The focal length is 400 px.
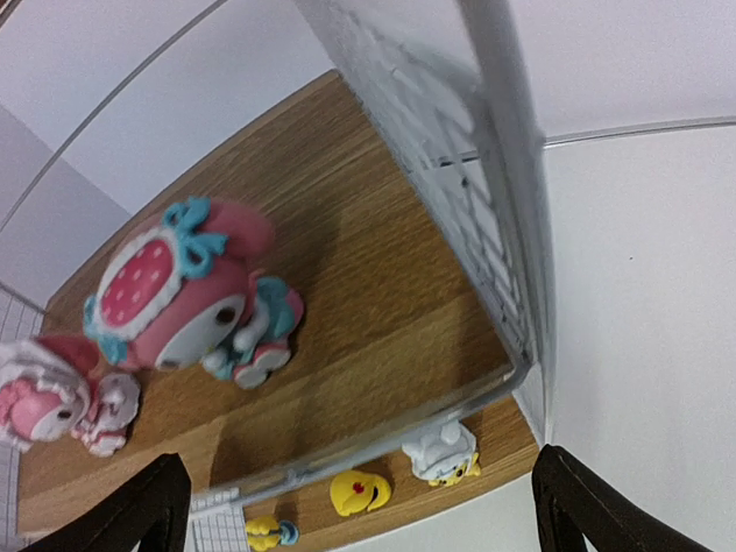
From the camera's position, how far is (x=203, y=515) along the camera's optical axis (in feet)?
0.355

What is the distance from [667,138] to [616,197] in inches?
4.90

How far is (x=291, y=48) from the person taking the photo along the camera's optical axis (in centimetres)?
40.8

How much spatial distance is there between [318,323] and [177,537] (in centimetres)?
7.5

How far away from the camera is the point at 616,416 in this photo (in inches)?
10.56

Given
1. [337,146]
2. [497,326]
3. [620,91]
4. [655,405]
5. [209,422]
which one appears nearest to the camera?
[497,326]

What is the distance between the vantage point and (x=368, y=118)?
164mm

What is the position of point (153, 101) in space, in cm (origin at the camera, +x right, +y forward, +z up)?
(-30.5, 47.8, 24.9)

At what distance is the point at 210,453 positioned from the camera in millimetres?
113

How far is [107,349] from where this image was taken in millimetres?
82

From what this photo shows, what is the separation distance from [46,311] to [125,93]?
372 millimetres

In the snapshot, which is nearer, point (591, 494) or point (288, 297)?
point (591, 494)

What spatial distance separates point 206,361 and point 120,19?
0.494 m

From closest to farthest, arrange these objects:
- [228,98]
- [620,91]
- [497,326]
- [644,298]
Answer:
[497,326] → [644,298] → [620,91] → [228,98]

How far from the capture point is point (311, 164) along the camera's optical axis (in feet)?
0.536

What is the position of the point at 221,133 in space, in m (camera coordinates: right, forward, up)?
(-0.212, 0.532, 0.208)

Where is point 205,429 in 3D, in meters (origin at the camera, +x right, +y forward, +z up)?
(-0.053, 0.118, -0.050)

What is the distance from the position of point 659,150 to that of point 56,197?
0.924 m

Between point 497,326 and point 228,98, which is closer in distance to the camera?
point 497,326

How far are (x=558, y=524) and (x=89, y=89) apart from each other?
2.214ft

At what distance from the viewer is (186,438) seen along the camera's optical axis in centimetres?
12.0

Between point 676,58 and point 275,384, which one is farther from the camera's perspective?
point 676,58

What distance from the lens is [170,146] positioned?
55.8 cm
